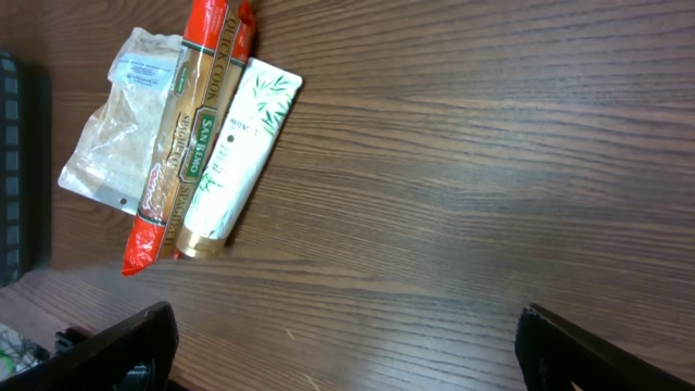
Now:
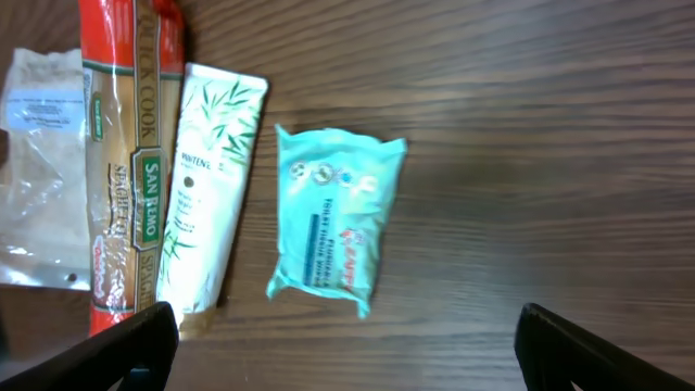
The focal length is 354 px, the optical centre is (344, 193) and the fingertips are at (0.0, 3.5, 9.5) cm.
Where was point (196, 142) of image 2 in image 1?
[242, 112]
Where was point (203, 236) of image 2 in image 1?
[231, 181]
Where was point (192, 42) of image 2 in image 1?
[258, 44]
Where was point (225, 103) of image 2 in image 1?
[270, 88]
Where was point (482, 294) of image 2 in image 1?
[425, 264]
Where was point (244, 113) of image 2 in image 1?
[282, 98]
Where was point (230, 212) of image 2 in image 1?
[254, 168]
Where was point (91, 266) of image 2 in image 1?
[145, 186]
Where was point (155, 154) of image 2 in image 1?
[212, 114]
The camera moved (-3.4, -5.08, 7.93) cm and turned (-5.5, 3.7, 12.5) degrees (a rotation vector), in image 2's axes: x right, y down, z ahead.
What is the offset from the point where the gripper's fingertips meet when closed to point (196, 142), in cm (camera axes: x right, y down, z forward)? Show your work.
In image 1: (242, 112)
Lens distortion: small
With the camera's turn undone = (242, 112) rotated by (5.5, -3.7, -12.5) degrees = (194, 101)
Disparity in y = 101 − 142 = -41 px
Pixels from centre = 101 − 193 = -92 px
Depth = (focal length × move down − pixels from centre × move ahead) ÷ disparity = (354 × (-5.08) − (-92) × 7.93) ÷ (-41) = (-1798.32 − (-729.56)) ÷ (-41) = -1068.76 ÷ (-41) = 26.1 cm
Right of the camera = (x − centre x) × depth ÷ focal length = (196 − 344) × 26.1 ÷ 354 = -10.9 cm
Down from the camera = (y − centre y) × depth ÷ focal length = (142 − 193) × 26.1 ÷ 354 = -3.8 cm
Offset = (right, down, depth) − fingertips = (-10.9, -3.8, 26.1) − (0.0, 3.5, 9.5) = (-10.9, -7.3, 16.6) cm
Between the fingers? no
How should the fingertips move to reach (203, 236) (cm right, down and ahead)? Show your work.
In image 1: (231, 181)
Lens distortion: small
With the camera's turn undone = (231, 181) rotated by (5.5, -3.7, -12.5) degrees = (201, 174)
Disparity in y = 174 − 236 = -62 px
Pixels from centre = 174 − 193 = -19 px
Depth = (focal length × move down − pixels from centre × move ahead) ÷ disparity = (354 × (-5.08) − (-19) × 7.93) ÷ (-62) = (-1798.32 − (-150.67)) ÷ (-62) = -1647.65 ÷ (-62) = 26.6 cm
Right of the camera = (x − centre x) × depth ÷ focal length = (203 − 344) × 26.6 ÷ 354 = -10.6 cm
Down from the camera = (y − centre y) × depth ÷ focal length = (236 − 193) × 26.6 ÷ 354 = 3.2 cm
Offset = (right, down, depth) − fingertips = (-10.6, 3.2, 26.6) − (0.0, 3.5, 9.5) = (-10.6, -0.3, 17.1) cm
Between the fingers? no
